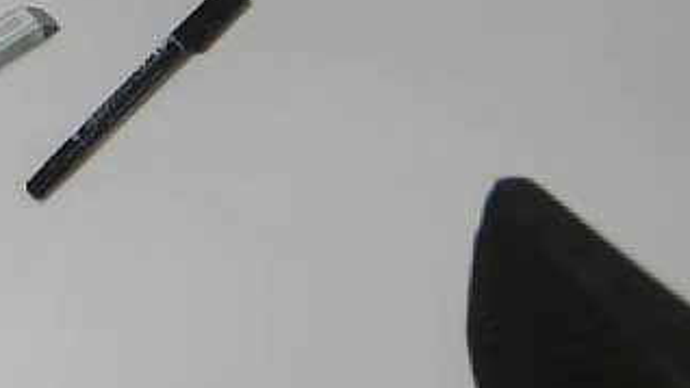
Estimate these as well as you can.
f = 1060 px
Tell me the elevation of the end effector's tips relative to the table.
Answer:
Approx. 25 centimetres
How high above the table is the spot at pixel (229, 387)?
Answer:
Approx. 0 centimetres
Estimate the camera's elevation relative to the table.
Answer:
Approx. 36 centimetres
